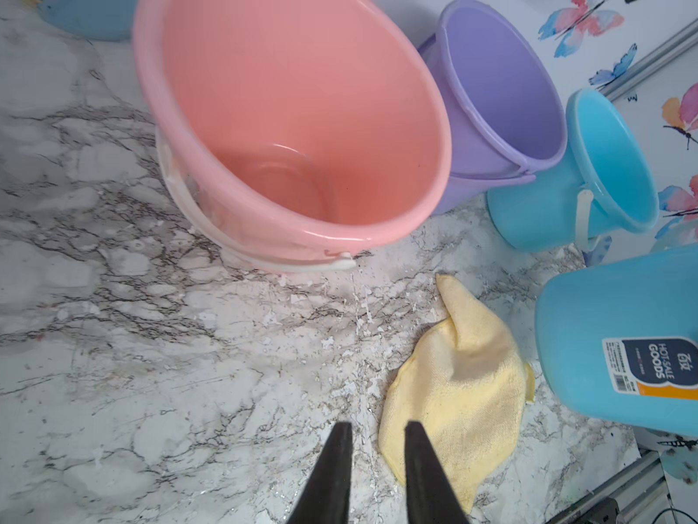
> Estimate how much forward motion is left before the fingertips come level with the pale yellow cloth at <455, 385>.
18.7 centimeters
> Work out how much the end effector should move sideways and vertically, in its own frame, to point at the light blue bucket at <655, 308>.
24.7 centimeters to the right / 5.9 centimeters down
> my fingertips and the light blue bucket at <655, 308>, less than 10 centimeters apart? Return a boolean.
false
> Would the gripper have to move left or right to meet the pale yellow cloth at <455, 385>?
right
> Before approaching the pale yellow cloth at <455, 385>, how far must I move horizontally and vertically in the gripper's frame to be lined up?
9.5 centimeters to the right / 18.4 centimeters down
